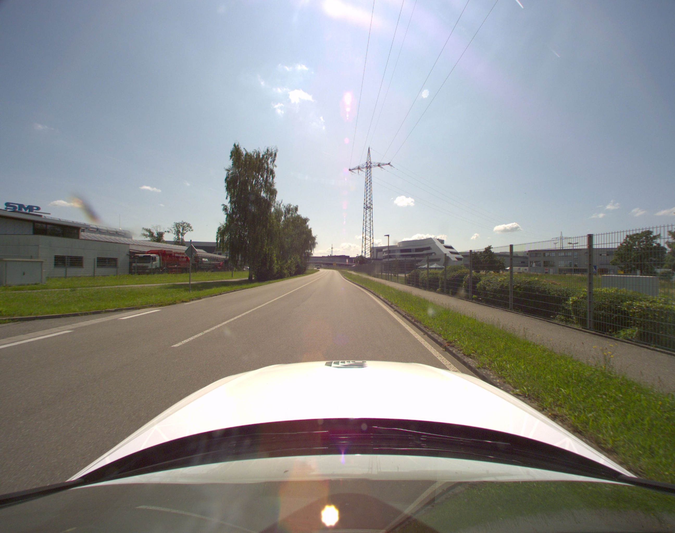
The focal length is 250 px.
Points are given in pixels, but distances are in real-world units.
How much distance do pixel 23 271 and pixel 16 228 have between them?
65.1ft

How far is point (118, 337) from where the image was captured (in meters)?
5.86

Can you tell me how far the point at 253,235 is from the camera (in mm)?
26711

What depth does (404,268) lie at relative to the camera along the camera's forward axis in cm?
2080

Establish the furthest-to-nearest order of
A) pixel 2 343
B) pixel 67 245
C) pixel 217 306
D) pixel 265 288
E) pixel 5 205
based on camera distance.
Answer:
pixel 5 205 > pixel 67 245 > pixel 265 288 > pixel 217 306 > pixel 2 343

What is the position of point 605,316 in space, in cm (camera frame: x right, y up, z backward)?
(669, -129, -642)

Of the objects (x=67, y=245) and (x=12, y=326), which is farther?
(x=67, y=245)

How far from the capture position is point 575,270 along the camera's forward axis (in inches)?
228

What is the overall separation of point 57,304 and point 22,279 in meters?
12.3

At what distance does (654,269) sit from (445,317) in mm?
3636

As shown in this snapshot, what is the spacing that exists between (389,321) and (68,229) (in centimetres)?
4661

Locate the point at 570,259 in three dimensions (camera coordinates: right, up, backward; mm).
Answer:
(5340, 134, -5895)

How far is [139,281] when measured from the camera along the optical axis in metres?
23.0

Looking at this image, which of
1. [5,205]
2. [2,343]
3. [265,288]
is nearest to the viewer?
[2,343]

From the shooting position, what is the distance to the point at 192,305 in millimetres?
10723

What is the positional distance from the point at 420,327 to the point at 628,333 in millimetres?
4766

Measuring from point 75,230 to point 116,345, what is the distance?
4374 centimetres

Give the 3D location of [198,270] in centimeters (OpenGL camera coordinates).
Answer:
(-2492, -91, -4377)

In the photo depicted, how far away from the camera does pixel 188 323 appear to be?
716 centimetres

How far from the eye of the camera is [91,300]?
1093 cm

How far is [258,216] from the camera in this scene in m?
25.9

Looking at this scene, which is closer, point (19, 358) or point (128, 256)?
point (19, 358)
